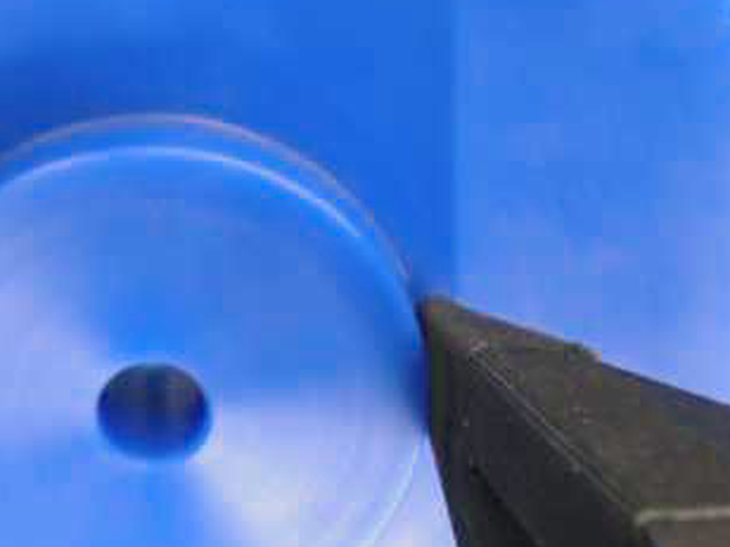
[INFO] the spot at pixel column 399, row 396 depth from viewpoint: 16 cm
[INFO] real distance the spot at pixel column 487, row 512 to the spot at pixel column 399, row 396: 2 cm
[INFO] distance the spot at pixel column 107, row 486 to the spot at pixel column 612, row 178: 7 cm
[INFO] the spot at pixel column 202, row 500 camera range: 17 cm
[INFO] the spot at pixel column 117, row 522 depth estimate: 17 cm
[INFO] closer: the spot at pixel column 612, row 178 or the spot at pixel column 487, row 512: The spot at pixel column 487, row 512
